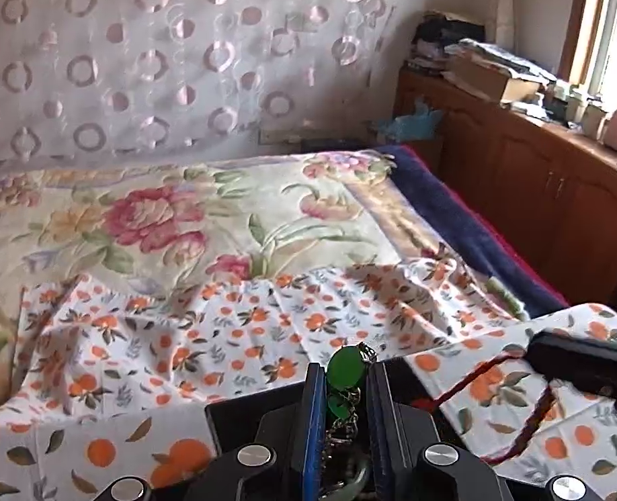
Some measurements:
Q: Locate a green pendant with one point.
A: (346, 369)
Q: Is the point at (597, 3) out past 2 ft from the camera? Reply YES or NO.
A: YES.
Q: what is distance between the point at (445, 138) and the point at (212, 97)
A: It's about 3.7 ft.
